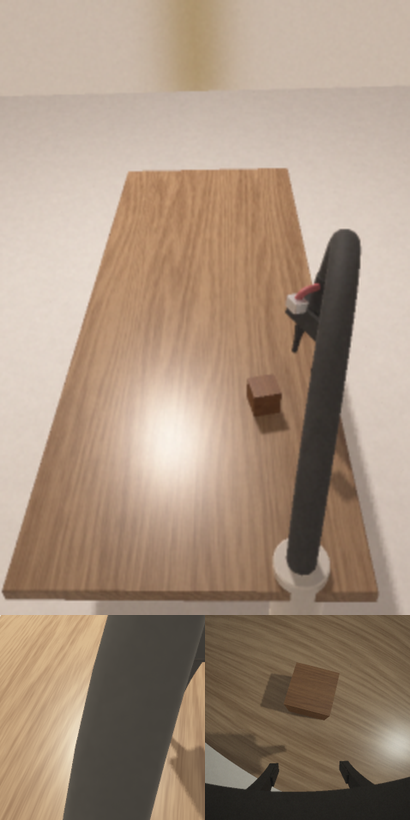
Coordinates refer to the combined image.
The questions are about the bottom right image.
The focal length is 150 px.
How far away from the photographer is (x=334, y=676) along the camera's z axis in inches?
7.29

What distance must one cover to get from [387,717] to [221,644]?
0.346m

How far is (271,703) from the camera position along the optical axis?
0.238 meters

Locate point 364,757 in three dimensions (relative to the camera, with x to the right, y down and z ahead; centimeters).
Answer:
(9.2, 6.5, 23.0)

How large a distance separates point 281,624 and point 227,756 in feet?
0.858

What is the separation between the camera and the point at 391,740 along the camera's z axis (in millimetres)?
233

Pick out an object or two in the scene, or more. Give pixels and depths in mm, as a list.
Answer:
- cube (311, 691): 183 mm

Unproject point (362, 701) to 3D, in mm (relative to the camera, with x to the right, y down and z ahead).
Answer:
(91, -26, 240)

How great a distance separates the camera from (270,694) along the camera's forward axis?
0.240 m

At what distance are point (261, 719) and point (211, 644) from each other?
20.4 centimetres

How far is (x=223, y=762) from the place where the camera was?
0.928m

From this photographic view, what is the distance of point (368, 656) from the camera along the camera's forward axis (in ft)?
0.820

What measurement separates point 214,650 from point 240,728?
0.175 m

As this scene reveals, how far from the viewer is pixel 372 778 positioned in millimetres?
226

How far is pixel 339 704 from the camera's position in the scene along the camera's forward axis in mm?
239
